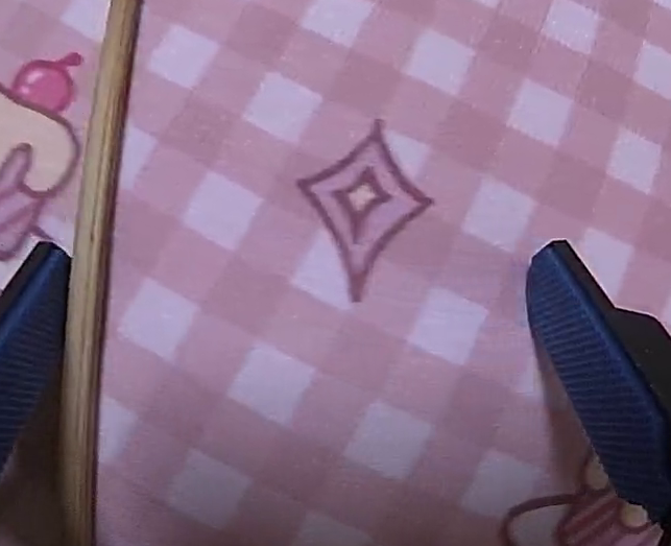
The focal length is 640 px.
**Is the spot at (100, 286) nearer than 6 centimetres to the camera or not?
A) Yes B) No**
B) No

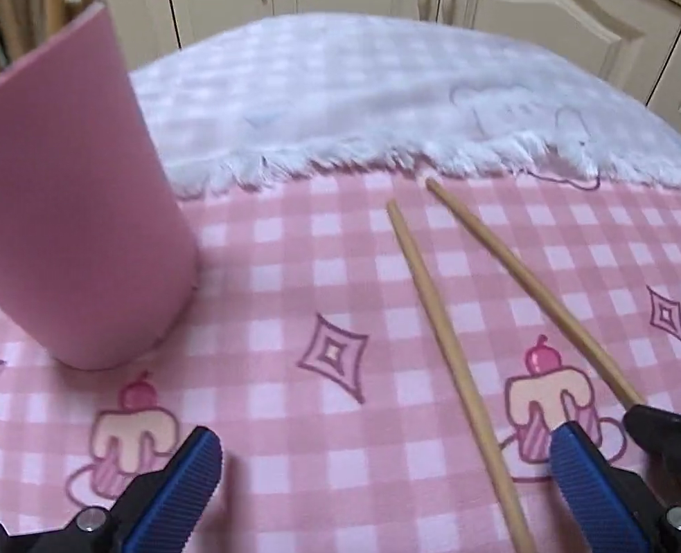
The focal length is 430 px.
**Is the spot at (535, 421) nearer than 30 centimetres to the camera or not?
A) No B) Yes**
B) Yes

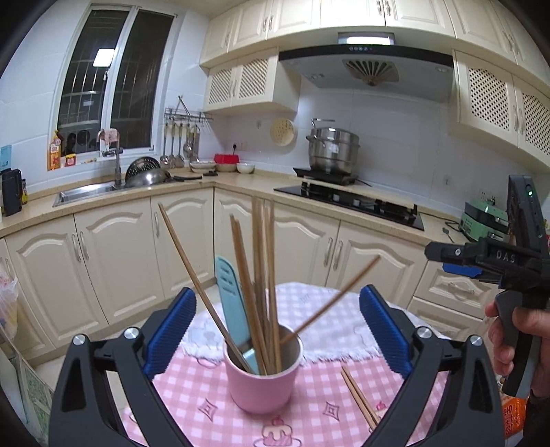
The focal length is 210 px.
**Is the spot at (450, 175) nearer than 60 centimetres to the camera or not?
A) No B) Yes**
A) No

